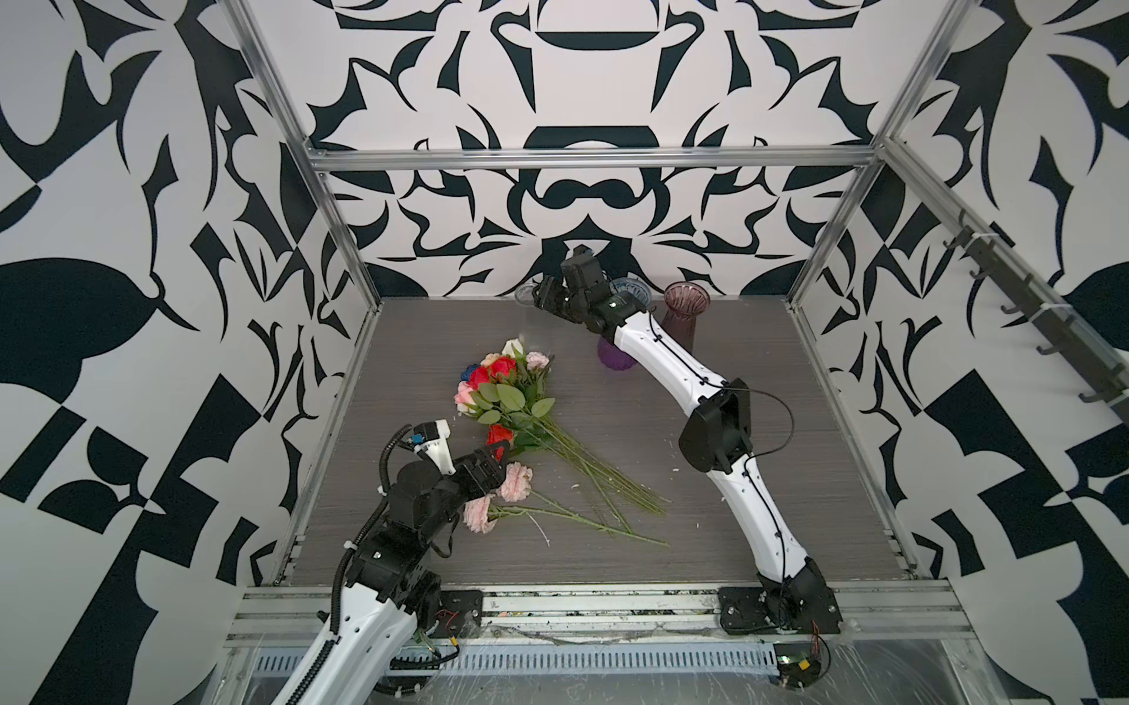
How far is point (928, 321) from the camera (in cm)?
83.1
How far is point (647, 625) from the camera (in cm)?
74.6
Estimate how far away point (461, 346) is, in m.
1.170
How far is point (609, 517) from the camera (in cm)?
86.4
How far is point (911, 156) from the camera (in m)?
0.866
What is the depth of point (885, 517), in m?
0.911
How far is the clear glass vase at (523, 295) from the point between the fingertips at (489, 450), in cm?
32.5
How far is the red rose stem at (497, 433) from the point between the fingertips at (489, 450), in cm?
12.8
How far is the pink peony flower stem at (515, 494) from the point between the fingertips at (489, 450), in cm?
12.5
